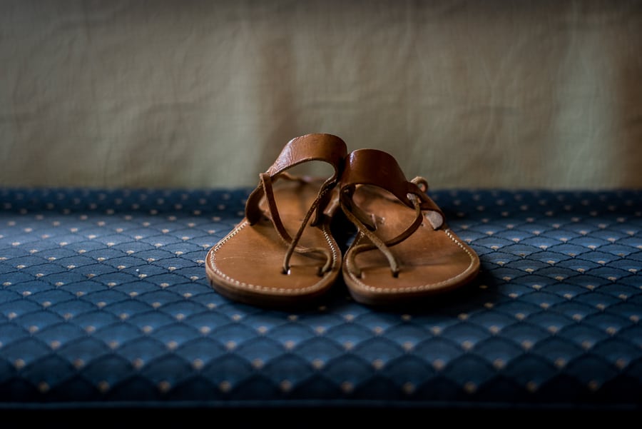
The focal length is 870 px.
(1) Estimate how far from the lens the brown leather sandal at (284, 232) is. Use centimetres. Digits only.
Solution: 61.4
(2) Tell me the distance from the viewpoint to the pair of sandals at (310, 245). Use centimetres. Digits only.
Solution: 63.1
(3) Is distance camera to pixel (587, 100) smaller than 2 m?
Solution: Yes.
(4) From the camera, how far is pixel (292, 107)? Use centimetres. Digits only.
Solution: 82.8
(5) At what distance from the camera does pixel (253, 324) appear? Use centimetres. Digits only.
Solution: 54.5
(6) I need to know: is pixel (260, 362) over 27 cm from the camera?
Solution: Yes.
